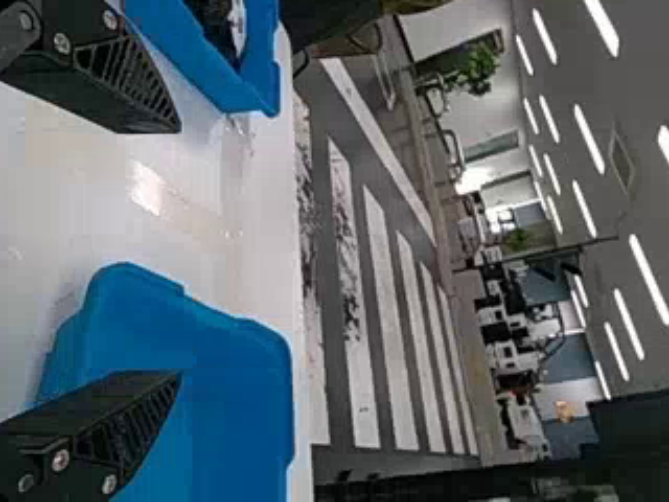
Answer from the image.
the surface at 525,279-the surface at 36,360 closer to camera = The surface at 36,360.
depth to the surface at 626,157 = 5.28 m.
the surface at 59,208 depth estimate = 0.36 m.
